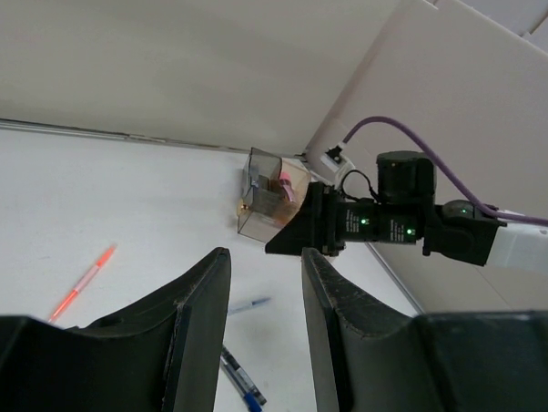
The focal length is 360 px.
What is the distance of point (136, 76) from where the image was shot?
0.691 metres

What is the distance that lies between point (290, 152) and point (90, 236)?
69.5 centimetres

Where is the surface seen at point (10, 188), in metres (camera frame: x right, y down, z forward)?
(-0.388, -0.026, 0.526)

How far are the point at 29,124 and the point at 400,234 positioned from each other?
65.3cm

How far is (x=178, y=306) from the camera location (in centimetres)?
8.4

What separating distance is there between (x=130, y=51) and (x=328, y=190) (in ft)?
1.504

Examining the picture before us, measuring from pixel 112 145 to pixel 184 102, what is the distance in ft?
0.592

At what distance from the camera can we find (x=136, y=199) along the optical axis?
2.086 feet

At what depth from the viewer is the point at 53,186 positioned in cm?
56.5

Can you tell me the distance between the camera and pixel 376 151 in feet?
3.191

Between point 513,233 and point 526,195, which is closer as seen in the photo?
point 513,233

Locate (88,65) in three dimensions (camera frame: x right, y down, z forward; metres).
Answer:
(-0.327, -0.248, 0.633)

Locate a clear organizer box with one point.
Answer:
[268,196]

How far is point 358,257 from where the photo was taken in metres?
0.864

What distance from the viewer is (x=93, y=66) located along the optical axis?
0.638 meters

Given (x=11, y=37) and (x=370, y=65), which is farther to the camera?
(x=370, y=65)

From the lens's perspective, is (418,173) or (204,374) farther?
(418,173)

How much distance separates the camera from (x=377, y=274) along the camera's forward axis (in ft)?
2.800
